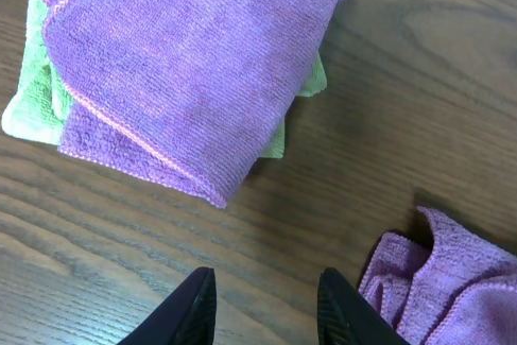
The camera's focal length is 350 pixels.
the purple cloth at x=182, y=47 offset left or right (cm): 4 left
gripper-frame vertical shift to the purple cloth at x=182, y=47 (cm): 5 up
depth reading for the purple cloth at x=182, y=47 (cm): 17
